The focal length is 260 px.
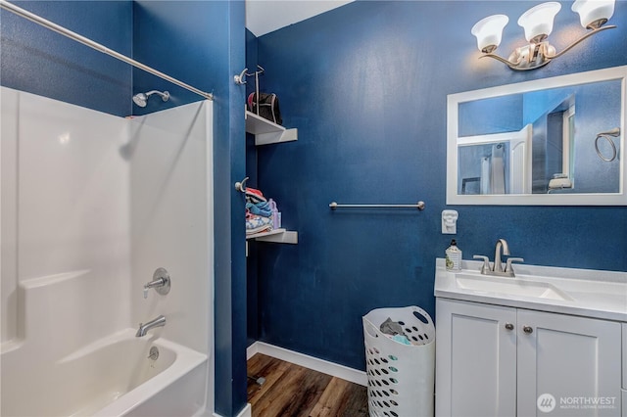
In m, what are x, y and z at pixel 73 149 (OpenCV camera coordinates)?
(-1.30, -0.32, 1.42)

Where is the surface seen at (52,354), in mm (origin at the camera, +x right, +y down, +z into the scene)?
(-1301, 730, 1301)

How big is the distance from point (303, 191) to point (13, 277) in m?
1.60

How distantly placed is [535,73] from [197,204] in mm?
1942

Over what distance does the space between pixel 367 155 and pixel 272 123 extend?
2.36ft

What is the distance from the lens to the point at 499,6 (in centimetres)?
147

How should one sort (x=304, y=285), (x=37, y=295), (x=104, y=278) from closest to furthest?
(x=37, y=295)
(x=104, y=278)
(x=304, y=285)

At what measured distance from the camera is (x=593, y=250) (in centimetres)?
132

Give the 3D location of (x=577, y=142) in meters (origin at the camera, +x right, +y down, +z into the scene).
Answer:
(1.35, -0.34, 1.33)

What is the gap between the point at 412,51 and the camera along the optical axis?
1.66 m

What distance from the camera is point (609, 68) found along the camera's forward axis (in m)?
1.28

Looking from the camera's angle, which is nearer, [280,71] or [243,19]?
[243,19]

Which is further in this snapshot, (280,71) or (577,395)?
(280,71)

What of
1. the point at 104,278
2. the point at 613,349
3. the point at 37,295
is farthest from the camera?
the point at 104,278

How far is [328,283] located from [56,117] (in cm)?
186

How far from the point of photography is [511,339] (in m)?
1.08

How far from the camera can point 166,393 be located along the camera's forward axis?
1.13 meters

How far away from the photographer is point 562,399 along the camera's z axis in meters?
1.02

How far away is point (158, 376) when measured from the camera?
1.19 meters

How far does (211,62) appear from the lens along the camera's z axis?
4.50 ft

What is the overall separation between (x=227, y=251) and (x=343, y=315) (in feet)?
3.34

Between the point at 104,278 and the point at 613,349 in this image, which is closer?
the point at 613,349

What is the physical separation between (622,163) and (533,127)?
1.33ft
